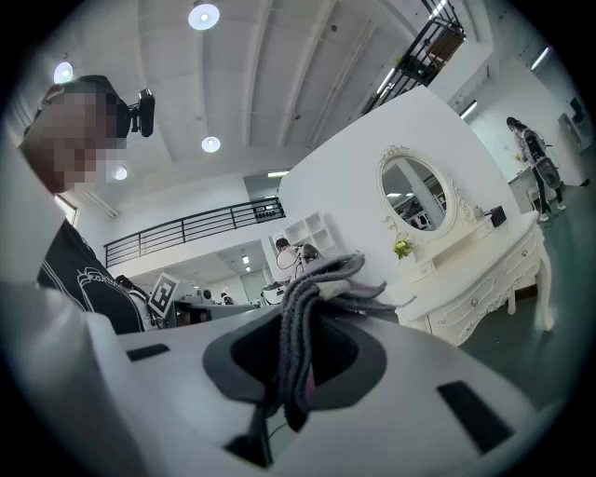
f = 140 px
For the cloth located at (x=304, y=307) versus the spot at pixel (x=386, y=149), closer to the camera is the cloth located at (x=304, y=307).
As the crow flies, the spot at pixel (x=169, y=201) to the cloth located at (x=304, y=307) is 5.25 m.
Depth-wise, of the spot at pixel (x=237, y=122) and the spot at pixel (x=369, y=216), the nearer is the spot at pixel (x=369, y=216).
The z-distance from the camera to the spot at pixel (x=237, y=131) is 4.01 m.
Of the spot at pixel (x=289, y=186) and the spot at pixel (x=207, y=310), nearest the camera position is the spot at pixel (x=207, y=310).
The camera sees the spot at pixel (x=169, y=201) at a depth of 3.39 m.
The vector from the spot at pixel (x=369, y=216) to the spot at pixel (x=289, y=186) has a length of 2.42 m.
